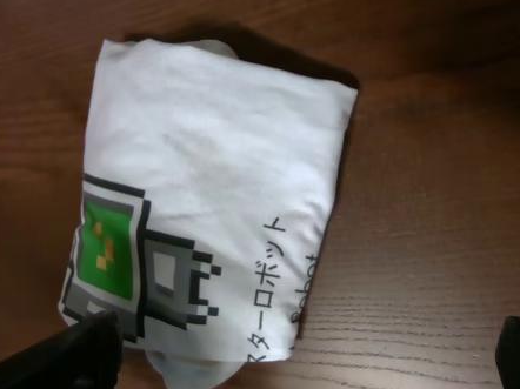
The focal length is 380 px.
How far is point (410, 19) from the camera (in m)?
0.23
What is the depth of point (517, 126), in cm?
21.3
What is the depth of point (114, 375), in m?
0.09
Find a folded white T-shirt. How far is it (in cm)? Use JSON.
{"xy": [220, 172], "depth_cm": 23.5}
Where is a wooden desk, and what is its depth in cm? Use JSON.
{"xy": [501, 172], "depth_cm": 21.6}
